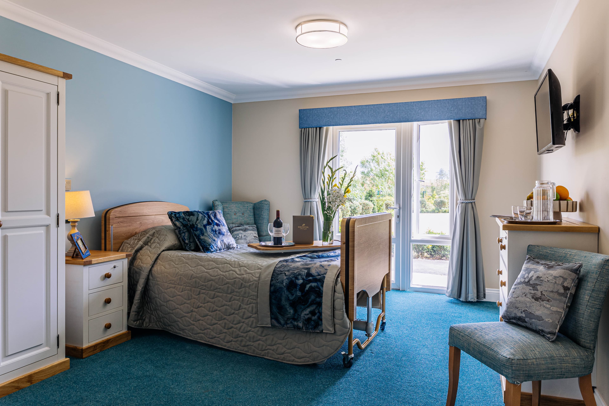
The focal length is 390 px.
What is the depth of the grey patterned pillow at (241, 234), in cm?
469.9
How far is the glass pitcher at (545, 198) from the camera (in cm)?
226.8
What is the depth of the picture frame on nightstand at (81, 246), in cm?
283.4
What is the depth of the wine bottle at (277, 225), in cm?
324.2
